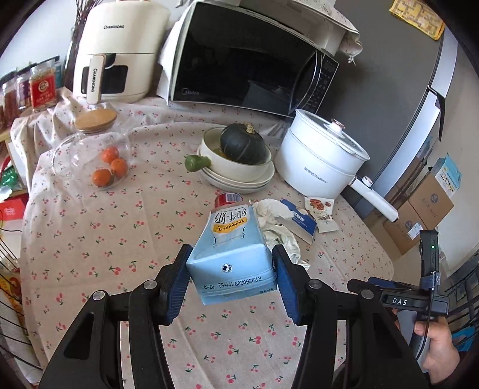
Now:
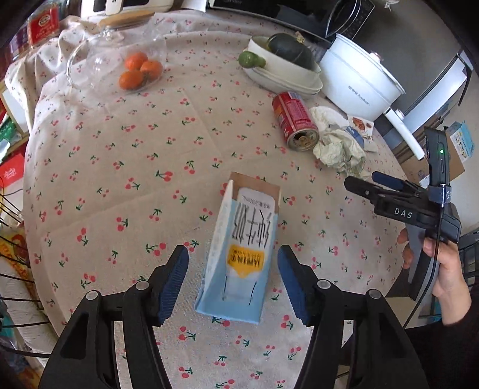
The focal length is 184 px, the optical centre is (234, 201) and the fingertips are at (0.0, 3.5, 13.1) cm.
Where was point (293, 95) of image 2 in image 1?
[230, 197]
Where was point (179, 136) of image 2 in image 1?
[129, 238]
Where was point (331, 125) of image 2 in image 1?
[276, 217]
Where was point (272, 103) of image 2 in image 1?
[214, 203]
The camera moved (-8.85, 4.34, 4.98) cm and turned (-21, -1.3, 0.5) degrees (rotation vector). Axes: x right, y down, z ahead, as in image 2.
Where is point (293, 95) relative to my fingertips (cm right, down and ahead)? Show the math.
In image 1: (230, 197)
Lens distortion: too large to triangulate
Estimated depth: about 23.0 cm
Right of the camera: about 8.9 cm
Down from the camera: about -15.8 cm
Offset = (right, down, depth) - fingertips = (8.9, -15.8, 23.0) - (0.0, 3.5, 13.1) = (8.9, -19.3, 9.9) cm
Between the fingers? no
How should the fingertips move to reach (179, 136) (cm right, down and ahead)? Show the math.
In image 1: (129, 238)
Lens distortion: too large to triangulate
Estimated depth: about 20.1 cm
Right of the camera: about -6.5 cm
Down from the camera: about -7.7 cm
Offset = (right, down, depth) - fingertips = (-6.5, -7.7, 20.1) - (0.0, 3.5, 13.1) = (-6.5, -11.2, 7.0) cm
Between the fingers? no
